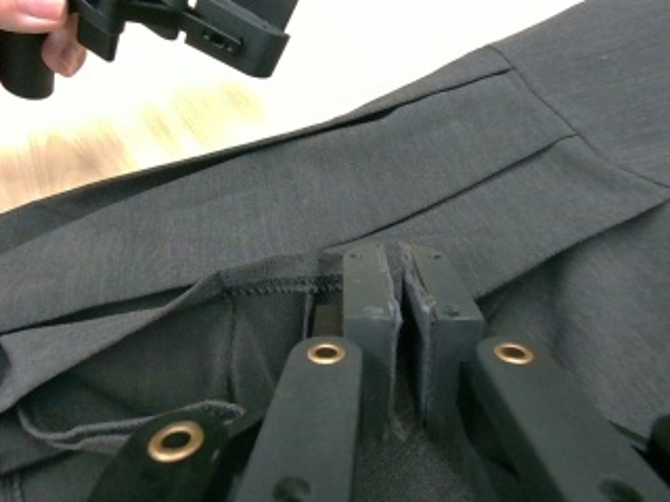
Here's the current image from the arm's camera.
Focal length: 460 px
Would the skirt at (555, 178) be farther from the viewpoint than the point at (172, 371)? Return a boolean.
true

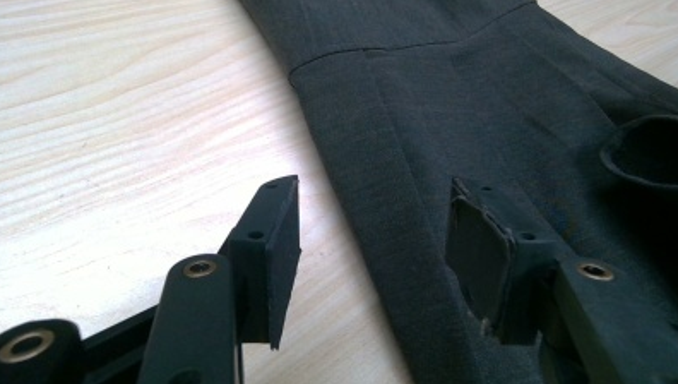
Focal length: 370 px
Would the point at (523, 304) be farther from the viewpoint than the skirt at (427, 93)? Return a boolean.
false

